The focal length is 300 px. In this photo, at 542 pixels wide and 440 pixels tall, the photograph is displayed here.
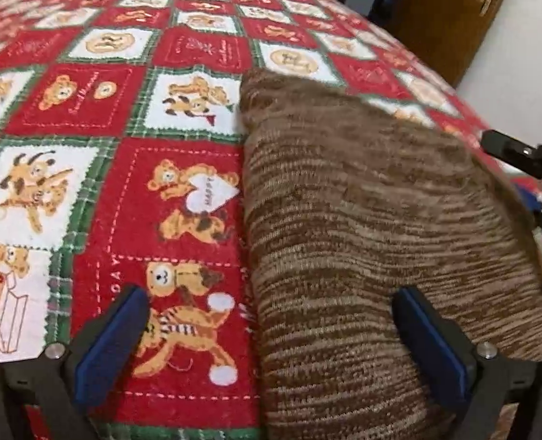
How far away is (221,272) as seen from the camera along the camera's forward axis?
12.3 centimetres

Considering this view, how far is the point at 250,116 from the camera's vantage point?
0.493 feet

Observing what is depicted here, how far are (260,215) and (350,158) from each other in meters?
0.052

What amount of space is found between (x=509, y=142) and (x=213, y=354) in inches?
8.03

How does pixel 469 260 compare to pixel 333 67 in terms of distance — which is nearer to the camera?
pixel 469 260

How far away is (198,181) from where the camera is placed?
0.491 ft

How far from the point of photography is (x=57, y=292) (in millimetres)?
95

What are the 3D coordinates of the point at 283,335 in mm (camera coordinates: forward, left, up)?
(86, -4, -36)

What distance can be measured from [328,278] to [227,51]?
0.251 m

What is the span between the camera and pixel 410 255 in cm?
11.5

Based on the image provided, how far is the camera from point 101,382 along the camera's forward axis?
66 mm

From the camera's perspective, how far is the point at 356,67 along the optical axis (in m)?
0.304

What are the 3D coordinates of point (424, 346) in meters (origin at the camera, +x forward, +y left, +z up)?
(0.079, -0.049, -0.041)

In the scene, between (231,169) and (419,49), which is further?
(419,49)

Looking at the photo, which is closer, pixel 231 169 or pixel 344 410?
pixel 344 410

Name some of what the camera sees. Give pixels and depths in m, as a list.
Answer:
- bear-print quilt [61,174]: 0.128 m

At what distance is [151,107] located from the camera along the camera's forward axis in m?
0.180

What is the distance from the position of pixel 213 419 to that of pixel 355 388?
0.170 ft
